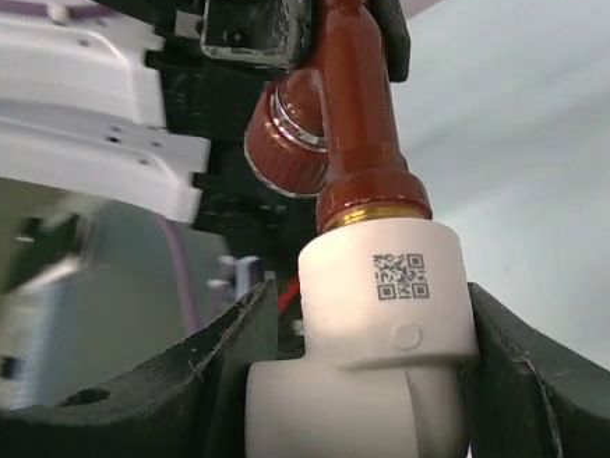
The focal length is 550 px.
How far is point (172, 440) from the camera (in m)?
0.065
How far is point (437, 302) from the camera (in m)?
0.113
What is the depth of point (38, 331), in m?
0.748
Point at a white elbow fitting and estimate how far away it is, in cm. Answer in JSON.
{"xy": [356, 425], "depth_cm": 10.3}
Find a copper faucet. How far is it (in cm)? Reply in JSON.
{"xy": [309, 124], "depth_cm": 16.8}
